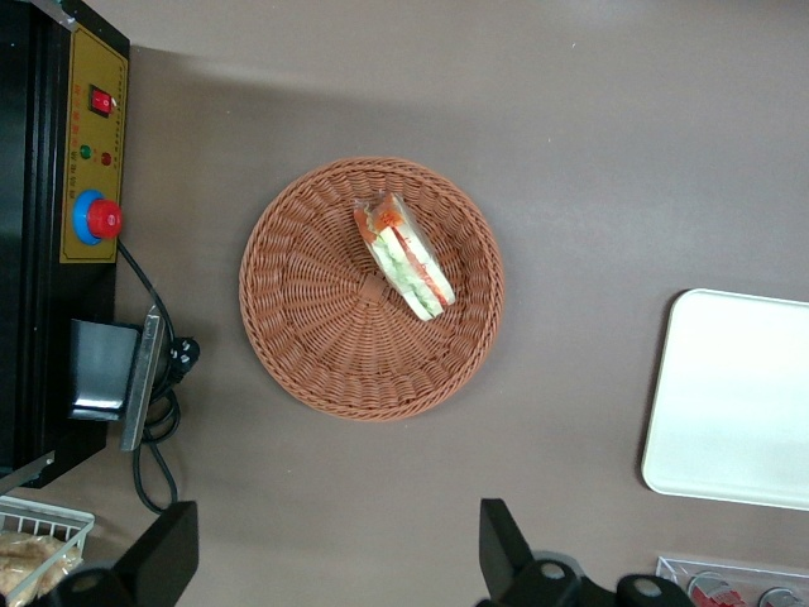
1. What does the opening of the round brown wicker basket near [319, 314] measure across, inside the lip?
~11in.
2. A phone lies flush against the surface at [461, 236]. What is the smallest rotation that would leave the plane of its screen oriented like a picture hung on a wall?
~41°.
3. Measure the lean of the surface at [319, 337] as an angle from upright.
~87°.
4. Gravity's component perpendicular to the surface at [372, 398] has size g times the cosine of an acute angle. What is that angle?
~47°.
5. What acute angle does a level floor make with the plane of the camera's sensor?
~5°.
